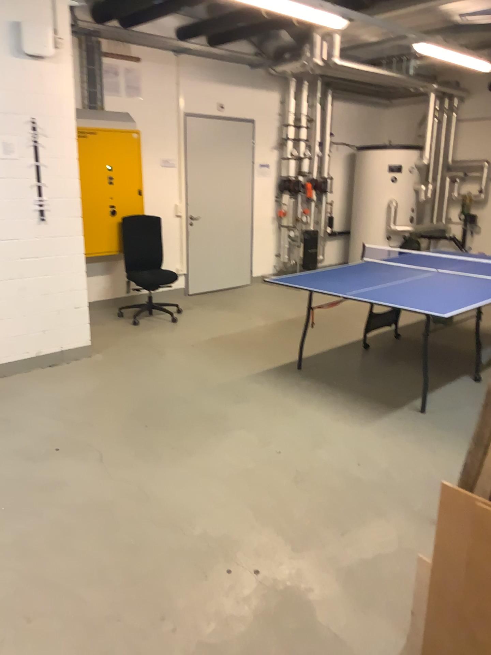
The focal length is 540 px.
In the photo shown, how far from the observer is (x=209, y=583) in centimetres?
212

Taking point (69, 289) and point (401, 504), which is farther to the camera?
point (69, 289)

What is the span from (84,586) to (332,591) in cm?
96

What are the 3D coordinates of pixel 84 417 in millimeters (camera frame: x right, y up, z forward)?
(-1040, -628, 3523)

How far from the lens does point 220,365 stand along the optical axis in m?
4.52

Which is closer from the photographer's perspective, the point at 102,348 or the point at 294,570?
the point at 294,570

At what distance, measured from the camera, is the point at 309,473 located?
2.91m

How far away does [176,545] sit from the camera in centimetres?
234

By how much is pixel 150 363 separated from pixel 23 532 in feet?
7.28

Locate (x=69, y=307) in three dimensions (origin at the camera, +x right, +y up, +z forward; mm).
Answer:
(-1453, 110, 4492)

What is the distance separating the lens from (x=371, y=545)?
2.35 meters

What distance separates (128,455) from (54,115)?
2.62 metres

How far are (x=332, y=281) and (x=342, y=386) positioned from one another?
2.64 ft

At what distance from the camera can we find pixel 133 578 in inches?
84.3

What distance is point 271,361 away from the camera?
4.66 meters

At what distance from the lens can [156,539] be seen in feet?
7.76

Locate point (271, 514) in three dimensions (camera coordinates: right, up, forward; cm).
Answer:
(13, -91, 256)

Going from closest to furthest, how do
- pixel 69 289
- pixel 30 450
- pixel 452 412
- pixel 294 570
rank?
1. pixel 294 570
2. pixel 30 450
3. pixel 452 412
4. pixel 69 289

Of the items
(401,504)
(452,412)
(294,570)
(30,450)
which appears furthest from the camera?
(452,412)

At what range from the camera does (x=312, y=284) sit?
4.08m

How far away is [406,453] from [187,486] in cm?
129

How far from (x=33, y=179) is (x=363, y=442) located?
3010 millimetres

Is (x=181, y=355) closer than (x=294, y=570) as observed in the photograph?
No
